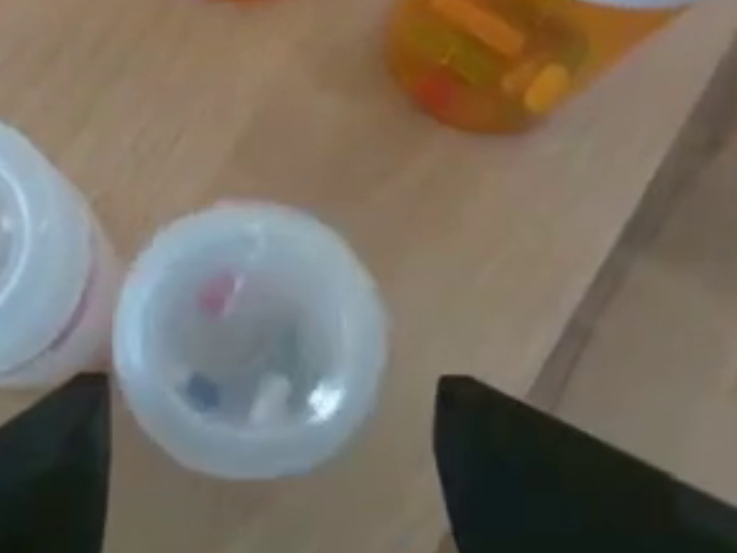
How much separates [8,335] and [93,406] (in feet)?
0.068

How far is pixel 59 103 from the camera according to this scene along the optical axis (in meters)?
0.185

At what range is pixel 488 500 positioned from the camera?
94mm

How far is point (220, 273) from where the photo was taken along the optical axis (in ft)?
0.347

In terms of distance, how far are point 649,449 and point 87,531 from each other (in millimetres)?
185

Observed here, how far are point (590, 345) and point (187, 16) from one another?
0.460 ft

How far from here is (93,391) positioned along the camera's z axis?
0.094 metres

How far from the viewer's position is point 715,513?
0.075 m

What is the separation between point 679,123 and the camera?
0.199 m

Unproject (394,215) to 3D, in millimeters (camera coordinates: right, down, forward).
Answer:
(5, -14, 190)

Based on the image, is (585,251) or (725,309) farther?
(725,309)

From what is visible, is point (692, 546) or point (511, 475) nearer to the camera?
point (692, 546)

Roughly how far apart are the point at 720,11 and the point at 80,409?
179 millimetres

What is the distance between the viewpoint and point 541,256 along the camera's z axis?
0.628ft

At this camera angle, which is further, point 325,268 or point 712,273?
point 712,273

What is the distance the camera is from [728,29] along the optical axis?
0.206m

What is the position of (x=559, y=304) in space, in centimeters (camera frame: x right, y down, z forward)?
(4.0, 0.6, 19.2)
